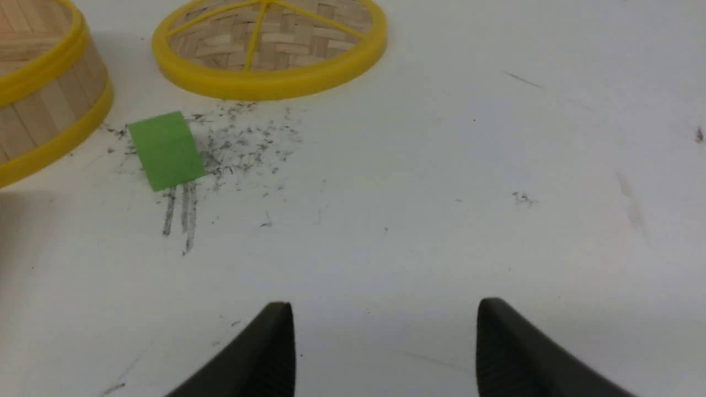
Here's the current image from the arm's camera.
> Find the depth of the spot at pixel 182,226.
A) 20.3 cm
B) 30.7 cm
B) 30.7 cm
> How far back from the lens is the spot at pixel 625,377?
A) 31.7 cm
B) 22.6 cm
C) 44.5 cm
B) 22.6 cm
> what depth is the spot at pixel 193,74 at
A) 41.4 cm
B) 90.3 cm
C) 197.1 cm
A) 41.4 cm
